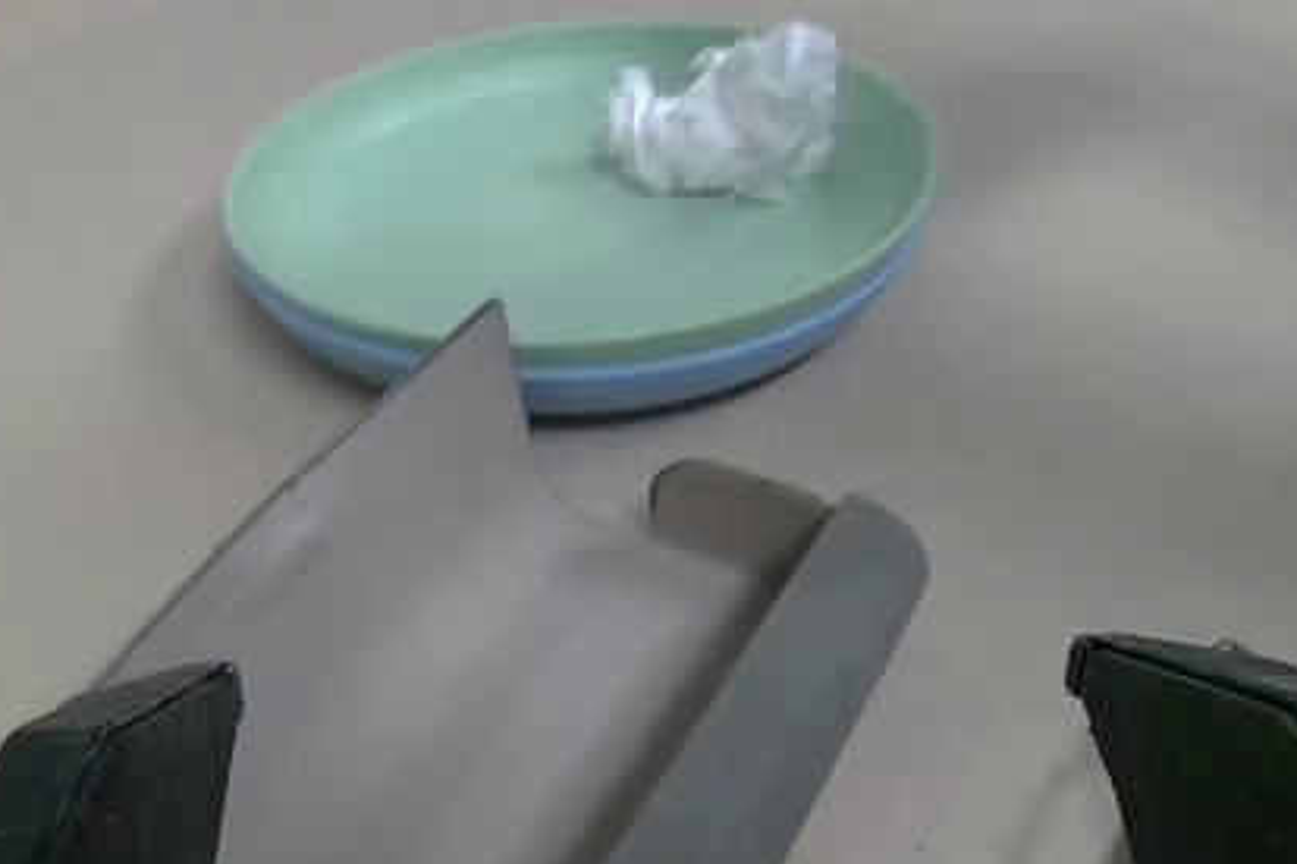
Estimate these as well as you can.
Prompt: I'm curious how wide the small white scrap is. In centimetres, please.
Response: 3.9

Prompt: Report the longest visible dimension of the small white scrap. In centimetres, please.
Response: 6.9

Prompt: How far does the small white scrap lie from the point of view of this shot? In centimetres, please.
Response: 34.9

